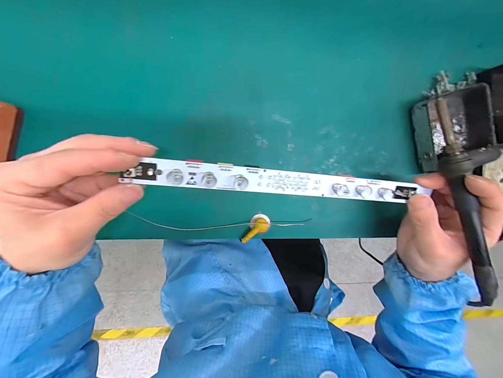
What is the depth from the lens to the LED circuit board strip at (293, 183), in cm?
19.5
